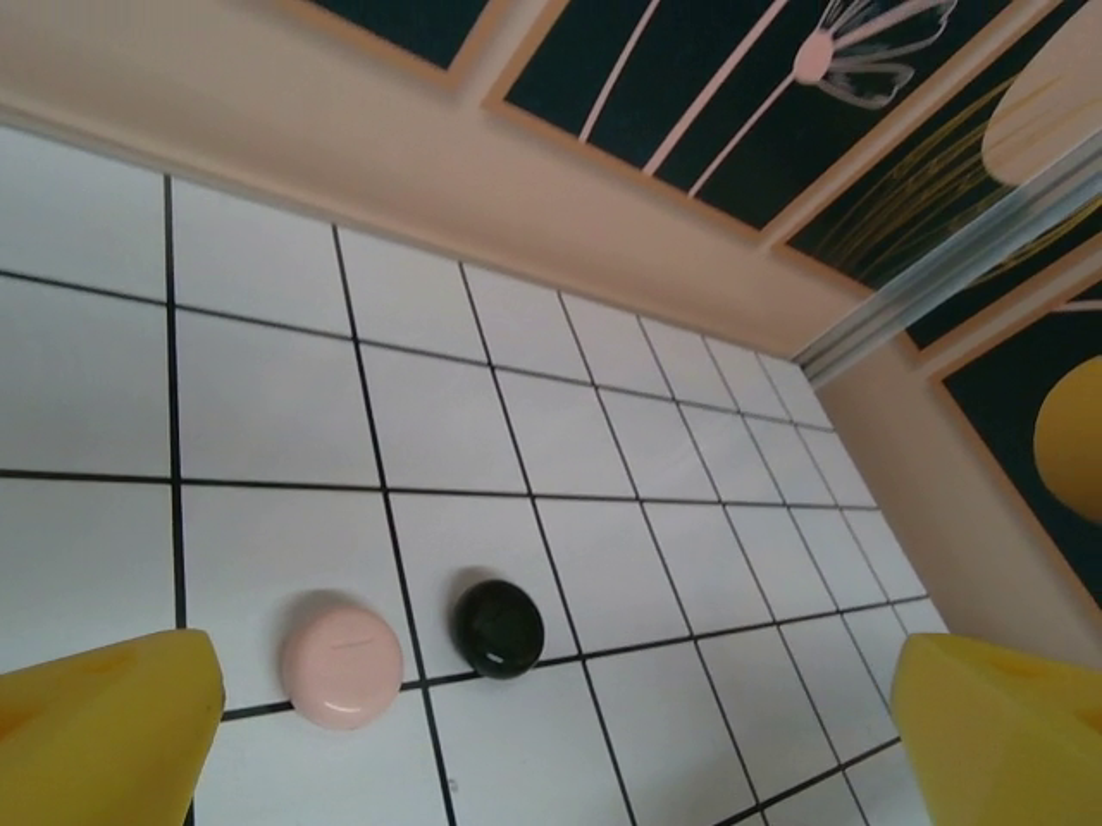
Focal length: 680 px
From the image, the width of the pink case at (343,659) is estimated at 47 millimeters.
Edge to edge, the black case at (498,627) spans 46 millimeters.
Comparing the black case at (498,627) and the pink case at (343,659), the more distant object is the black case.
